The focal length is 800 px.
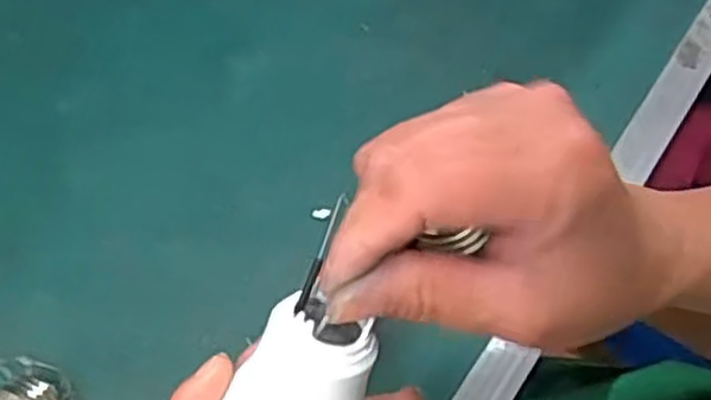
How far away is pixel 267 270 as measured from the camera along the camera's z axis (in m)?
0.352

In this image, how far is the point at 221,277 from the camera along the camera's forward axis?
1.145 feet

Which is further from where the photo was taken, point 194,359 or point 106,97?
point 106,97

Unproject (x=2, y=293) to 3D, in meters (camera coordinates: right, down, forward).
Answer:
(-0.152, 0.040, 0.330)

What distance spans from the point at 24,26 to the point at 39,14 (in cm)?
1.0

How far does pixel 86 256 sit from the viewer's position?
34.3 cm

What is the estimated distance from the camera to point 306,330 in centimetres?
22.0

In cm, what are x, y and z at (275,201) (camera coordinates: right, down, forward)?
(-3.8, 0.0, 36.9)

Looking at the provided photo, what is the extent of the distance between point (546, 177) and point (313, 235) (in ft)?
0.563

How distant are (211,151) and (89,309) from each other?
0.094 m

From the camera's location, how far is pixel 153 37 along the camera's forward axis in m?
0.403

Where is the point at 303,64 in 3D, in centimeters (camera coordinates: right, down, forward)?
(-2.8, -6.8, 40.5)

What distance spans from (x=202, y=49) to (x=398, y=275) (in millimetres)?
227

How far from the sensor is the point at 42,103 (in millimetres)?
377

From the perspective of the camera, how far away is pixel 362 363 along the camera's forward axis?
226mm

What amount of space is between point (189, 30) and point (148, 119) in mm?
56

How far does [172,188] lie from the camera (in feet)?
1.201

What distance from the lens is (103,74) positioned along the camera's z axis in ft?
1.282

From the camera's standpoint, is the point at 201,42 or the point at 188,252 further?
the point at 201,42

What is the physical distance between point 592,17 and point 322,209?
0.188 metres
